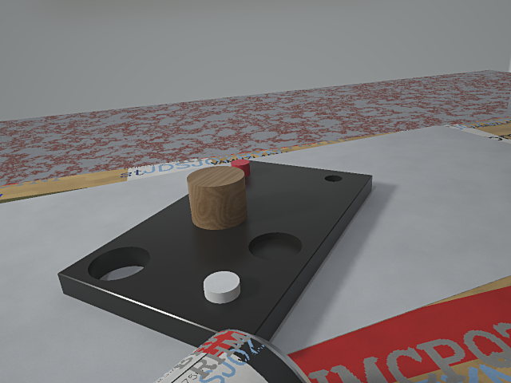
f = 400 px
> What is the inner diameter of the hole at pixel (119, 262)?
3.5 cm
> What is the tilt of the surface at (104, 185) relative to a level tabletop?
1 degree
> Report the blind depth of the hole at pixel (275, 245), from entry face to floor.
0.5 cm
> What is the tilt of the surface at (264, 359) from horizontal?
14 degrees
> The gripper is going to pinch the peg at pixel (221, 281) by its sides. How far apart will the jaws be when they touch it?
1.8 cm
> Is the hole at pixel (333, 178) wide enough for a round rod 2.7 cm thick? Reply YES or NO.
NO
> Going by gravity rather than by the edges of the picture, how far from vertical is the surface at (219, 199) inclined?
0 degrees
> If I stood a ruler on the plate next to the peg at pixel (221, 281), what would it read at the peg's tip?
0.6 cm
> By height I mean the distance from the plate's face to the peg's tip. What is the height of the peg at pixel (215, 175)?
3.1 cm
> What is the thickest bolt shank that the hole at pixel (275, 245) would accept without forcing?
3.2 cm
